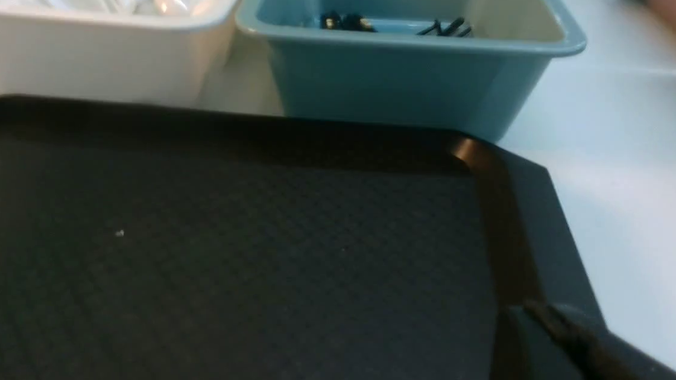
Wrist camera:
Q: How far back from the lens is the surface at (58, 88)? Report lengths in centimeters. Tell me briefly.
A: The surface at (58, 88) lies at roughly 42.7 centimeters from the camera.
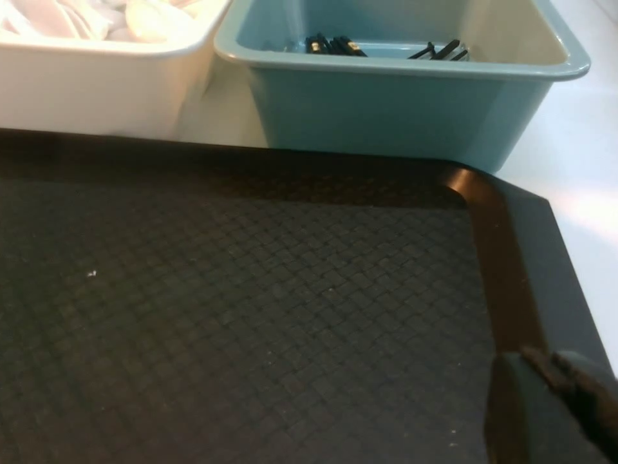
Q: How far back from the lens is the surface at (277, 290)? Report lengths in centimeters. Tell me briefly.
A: The surface at (277, 290) lies at roughly 33.1 centimeters from the camera.
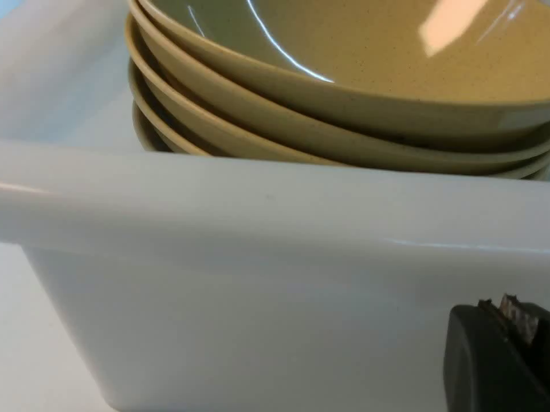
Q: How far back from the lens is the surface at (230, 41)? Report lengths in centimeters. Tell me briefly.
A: The surface at (230, 41) lies at roughly 28.0 centimeters from the camera.
